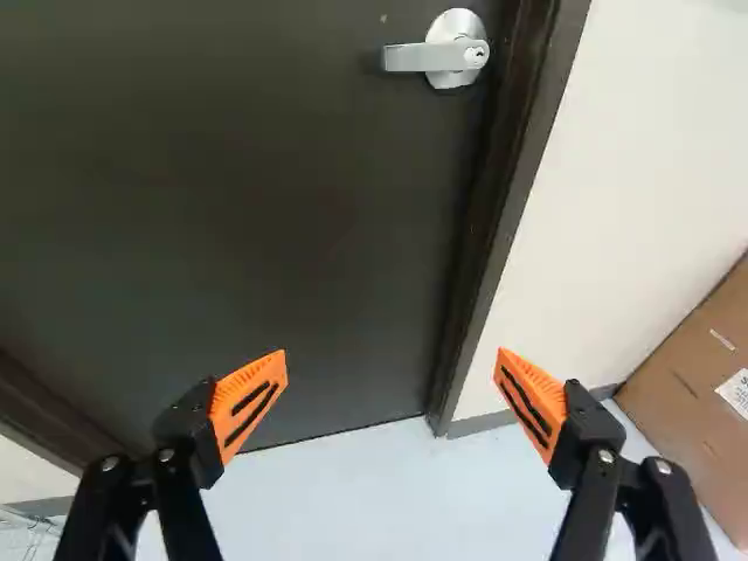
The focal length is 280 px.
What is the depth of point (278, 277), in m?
0.515
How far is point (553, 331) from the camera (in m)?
0.692
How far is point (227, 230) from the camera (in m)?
0.443
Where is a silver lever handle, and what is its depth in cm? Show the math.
Pixel: (465, 53)
Edge pixels: (382, 57), (488, 53)
Span in the image = √((488 − 382)² + (57 − 53)²) = 106 px
Actual span ≈ 11.8 cm
Distance from the camera = focal length × actual span / span in the image = 280 × 11.8 / 106 = 31.2 cm
